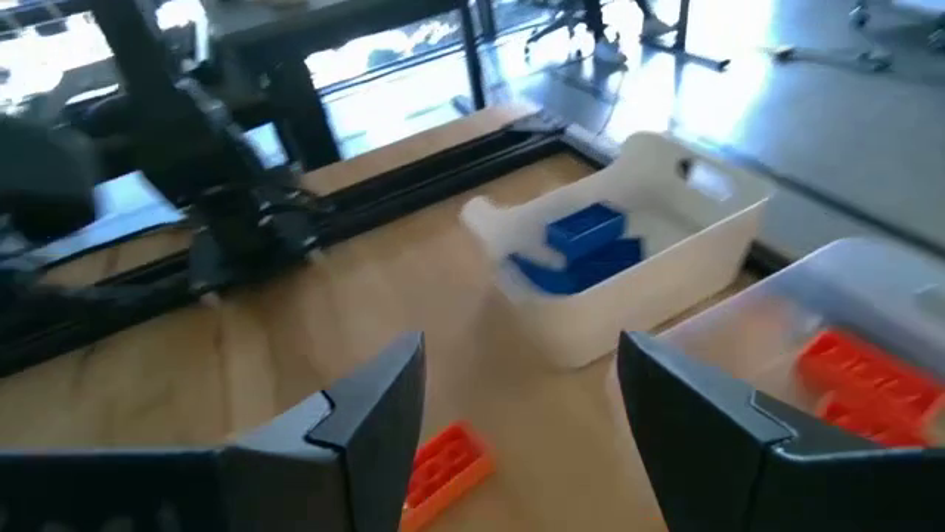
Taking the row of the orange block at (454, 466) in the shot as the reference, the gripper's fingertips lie above it.
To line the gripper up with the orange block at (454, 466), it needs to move 0.028 m to the left.
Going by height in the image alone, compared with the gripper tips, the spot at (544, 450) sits lower.
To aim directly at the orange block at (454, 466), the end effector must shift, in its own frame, down.
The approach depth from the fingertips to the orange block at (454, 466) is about 0.128 m.
